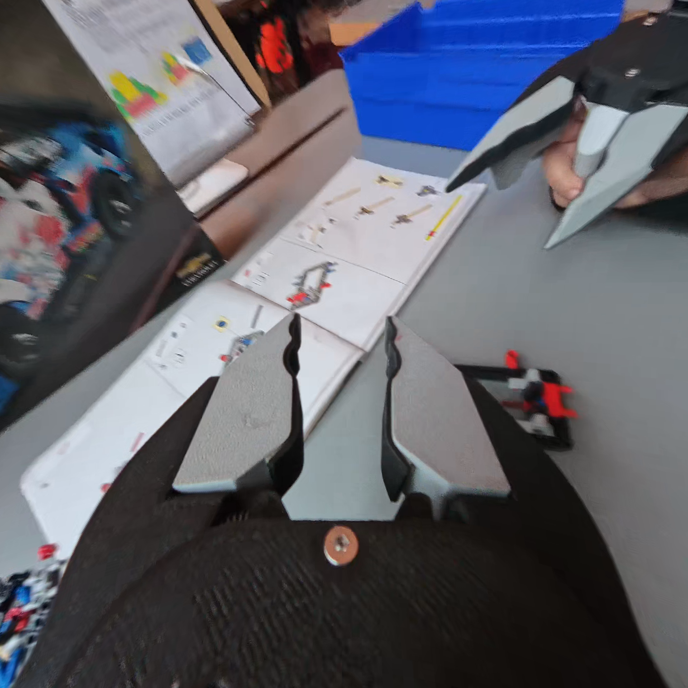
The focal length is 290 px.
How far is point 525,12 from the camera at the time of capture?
398 mm

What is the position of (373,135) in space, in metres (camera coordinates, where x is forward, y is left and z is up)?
(0.462, -0.048, 0.334)

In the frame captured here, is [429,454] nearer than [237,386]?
Yes

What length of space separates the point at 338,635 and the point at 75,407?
0.362m

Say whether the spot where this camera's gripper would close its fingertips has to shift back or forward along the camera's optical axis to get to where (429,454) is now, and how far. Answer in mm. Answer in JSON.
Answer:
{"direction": "back", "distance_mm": 83}

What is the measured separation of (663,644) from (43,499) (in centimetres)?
42.1

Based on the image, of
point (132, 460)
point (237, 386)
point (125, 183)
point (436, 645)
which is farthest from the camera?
point (125, 183)

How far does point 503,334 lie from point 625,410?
0.302 feet

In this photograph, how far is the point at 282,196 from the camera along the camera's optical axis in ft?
1.382

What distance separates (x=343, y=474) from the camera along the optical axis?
0.211 meters

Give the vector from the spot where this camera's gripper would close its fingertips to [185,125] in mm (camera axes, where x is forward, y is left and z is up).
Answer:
(211, 199, 260)

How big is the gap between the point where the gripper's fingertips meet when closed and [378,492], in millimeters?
130

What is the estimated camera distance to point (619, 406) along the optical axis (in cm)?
20.1

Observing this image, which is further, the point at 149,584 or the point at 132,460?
the point at 132,460

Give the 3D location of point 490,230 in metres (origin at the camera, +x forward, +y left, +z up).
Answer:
(0.311, -0.158, 0.122)

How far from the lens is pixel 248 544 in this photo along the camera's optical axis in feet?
0.163

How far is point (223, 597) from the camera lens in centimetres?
4.4

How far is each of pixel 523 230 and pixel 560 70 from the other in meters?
0.128

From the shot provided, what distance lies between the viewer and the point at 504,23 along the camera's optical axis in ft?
1.365

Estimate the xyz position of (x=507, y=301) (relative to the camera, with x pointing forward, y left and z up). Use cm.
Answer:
(26.1, -14.8, 3.9)

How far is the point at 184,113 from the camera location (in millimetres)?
363

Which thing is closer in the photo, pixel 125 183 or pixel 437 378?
pixel 437 378

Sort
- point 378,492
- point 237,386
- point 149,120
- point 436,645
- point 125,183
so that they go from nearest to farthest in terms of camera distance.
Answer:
point 436,645
point 237,386
point 378,492
point 125,183
point 149,120

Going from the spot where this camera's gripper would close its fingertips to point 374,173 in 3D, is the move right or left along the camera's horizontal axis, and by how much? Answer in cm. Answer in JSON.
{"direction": "right", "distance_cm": 4.3}

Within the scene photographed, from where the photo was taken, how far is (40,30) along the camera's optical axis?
0.186 m

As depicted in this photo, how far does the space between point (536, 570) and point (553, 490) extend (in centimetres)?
1.9

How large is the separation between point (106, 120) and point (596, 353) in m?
0.424
